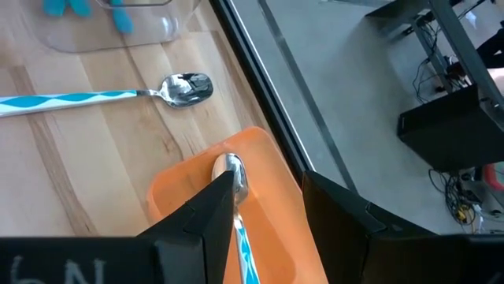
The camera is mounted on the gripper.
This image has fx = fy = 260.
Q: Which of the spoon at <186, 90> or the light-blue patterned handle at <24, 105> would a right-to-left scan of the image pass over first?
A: the spoon
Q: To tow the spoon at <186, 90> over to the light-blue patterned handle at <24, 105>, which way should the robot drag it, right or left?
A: left
